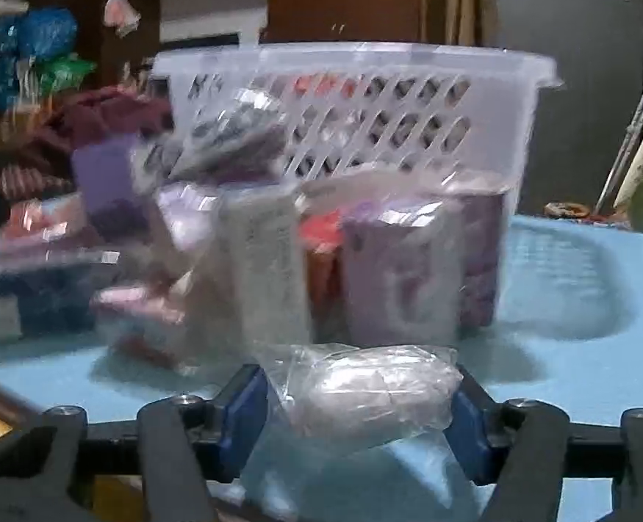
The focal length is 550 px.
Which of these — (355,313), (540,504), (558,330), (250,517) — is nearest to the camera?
(540,504)

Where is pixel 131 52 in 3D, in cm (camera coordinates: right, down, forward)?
(-123.4, -132.9, 320.3)

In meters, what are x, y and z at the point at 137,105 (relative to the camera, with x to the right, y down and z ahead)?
(-0.419, -0.348, 1.158)

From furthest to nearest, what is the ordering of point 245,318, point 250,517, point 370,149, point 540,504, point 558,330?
point 370,149 → point 558,330 → point 245,318 → point 250,517 → point 540,504

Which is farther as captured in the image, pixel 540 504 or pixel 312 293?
pixel 312 293

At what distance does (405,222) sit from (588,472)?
0.12 m

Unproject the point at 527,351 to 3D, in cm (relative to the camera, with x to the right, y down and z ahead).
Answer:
(8.9, 4.0, 22.5)

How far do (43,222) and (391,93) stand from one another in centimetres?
22.2

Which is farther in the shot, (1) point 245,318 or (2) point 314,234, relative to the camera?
(2) point 314,234

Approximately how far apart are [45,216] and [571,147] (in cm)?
265.4

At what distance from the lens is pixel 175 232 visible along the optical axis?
0.22 m

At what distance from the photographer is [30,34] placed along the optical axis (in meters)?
2.80

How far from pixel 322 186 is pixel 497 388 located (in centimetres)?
14.8

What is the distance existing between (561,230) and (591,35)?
2.45 meters

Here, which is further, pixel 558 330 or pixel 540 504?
pixel 558 330

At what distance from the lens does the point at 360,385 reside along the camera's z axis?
0.12 meters

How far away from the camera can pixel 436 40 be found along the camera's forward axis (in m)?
2.46

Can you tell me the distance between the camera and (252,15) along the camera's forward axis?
3063 millimetres

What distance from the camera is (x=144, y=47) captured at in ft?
10.73

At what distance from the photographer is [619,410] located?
7.01 inches

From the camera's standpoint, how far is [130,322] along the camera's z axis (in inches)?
8.28

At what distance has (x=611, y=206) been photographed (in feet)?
5.66

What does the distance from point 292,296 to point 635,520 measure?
0.15 meters
